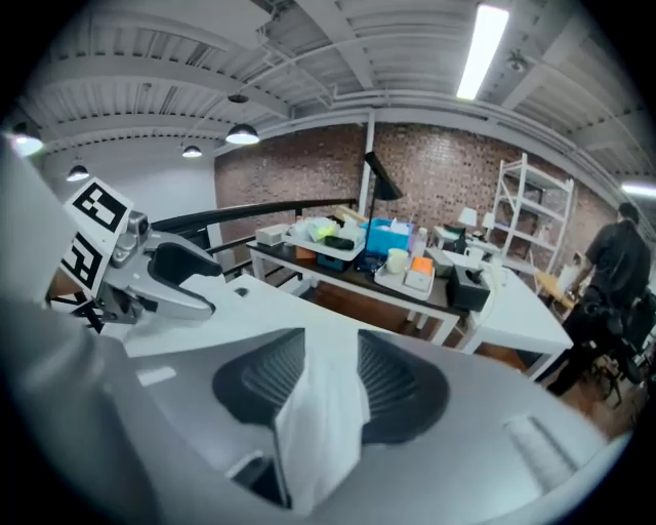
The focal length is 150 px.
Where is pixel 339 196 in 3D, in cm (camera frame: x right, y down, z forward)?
(18.9, -110.9, 282.0)

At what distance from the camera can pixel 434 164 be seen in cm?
190.1

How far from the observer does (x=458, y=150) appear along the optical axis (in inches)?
64.50

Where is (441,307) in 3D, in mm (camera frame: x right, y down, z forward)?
(403, 189, 473)

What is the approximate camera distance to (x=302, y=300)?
465 millimetres

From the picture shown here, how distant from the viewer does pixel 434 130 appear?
1.711 metres

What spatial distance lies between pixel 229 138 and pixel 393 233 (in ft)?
8.840

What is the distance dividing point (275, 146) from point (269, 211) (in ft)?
10.283

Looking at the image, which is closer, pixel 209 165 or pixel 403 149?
pixel 403 149

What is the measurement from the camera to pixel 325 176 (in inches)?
111.23

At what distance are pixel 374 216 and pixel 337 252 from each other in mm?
2230

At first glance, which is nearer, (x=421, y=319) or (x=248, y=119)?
(x=421, y=319)

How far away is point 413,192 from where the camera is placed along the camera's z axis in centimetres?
218.6

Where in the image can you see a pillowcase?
(313, 444)

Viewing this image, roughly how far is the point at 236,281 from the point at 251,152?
4.527 metres

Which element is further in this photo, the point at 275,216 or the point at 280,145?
the point at 275,216

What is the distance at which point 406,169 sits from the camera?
2127 millimetres

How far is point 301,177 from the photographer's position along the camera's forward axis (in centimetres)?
306.9
